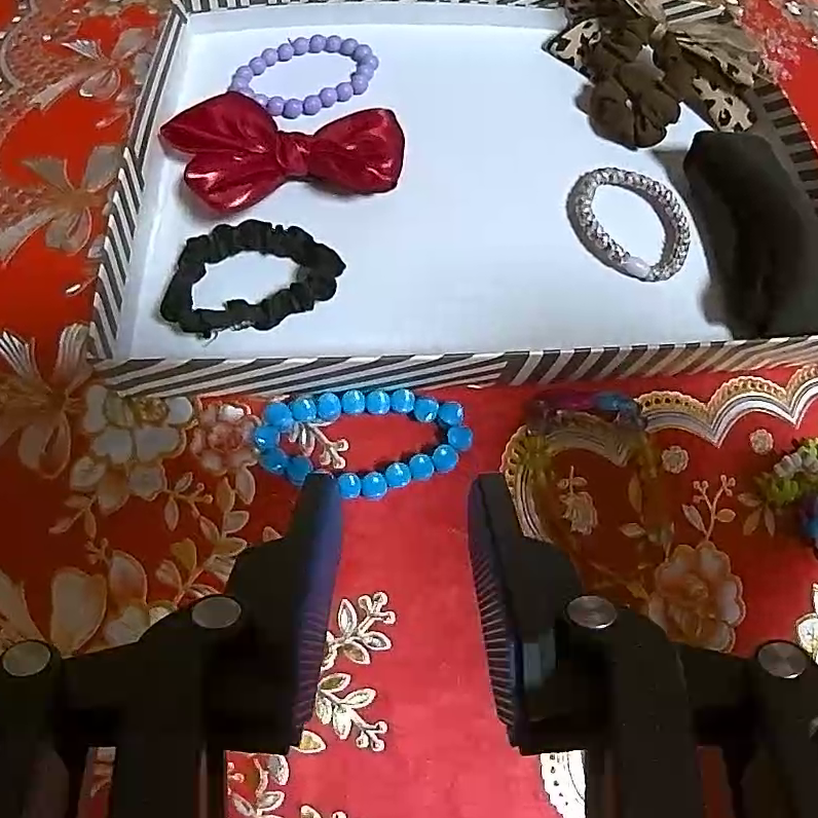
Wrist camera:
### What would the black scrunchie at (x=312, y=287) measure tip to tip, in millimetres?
71

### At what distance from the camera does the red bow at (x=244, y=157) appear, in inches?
10.4

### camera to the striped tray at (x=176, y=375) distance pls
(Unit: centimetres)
21.1

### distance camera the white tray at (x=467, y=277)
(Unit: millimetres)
264

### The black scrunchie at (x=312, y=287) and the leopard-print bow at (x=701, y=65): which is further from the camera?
leopard-print bow

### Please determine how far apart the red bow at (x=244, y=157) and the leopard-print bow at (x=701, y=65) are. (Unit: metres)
0.253

